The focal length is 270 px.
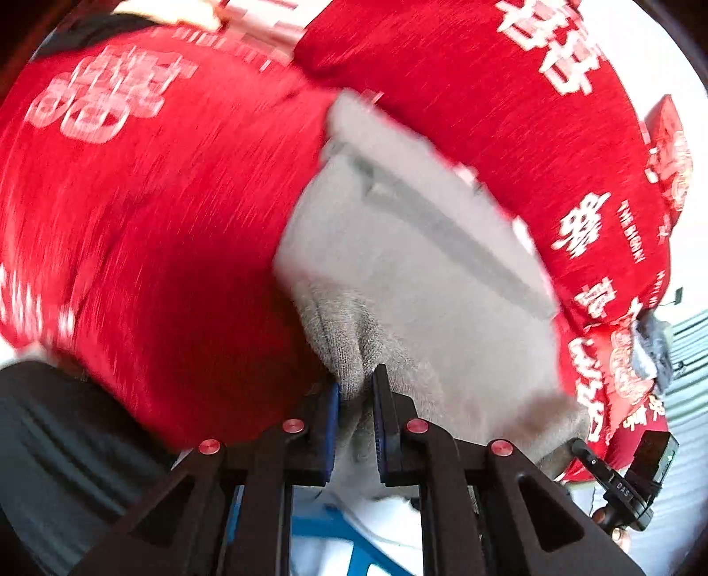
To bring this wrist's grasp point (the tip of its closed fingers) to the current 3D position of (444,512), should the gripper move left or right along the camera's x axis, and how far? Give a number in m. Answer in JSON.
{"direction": "right", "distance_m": 0.021}

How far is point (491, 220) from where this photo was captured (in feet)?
1.14

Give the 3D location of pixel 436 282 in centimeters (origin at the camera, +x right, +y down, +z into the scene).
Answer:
(6.7, -1.5, 22.1)

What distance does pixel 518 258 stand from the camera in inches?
13.64

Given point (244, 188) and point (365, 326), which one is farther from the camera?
point (244, 188)

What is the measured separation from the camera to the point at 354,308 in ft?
0.45

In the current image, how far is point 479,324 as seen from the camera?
0.785 feet

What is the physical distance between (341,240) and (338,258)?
0.01m

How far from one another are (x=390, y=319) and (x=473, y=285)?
0.400 feet

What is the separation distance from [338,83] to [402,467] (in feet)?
1.79

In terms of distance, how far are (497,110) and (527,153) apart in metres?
0.11

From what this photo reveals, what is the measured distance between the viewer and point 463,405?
0.637ft

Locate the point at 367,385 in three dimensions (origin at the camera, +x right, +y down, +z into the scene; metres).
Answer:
(0.005, 0.037, 0.117)

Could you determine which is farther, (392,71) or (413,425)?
(392,71)

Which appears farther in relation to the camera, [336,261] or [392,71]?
[392,71]

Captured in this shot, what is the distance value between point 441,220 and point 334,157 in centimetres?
11.9

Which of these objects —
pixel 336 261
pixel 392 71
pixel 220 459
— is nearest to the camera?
pixel 220 459

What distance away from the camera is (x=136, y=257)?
0.13 meters

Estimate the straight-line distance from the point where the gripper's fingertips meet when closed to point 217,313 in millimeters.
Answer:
86

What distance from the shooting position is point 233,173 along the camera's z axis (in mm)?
179

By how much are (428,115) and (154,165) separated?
440mm

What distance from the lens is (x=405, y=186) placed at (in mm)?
237

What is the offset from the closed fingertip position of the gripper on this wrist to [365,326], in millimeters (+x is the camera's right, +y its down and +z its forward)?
(5, -22, 2)

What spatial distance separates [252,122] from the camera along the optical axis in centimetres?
21.8

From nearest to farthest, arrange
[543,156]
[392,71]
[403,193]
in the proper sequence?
[403,193]
[392,71]
[543,156]

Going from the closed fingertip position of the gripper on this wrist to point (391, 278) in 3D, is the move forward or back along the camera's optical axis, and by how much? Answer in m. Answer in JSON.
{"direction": "forward", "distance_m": 0.064}

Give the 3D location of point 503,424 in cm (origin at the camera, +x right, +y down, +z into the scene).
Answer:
(13.7, 11.4, 20.7)
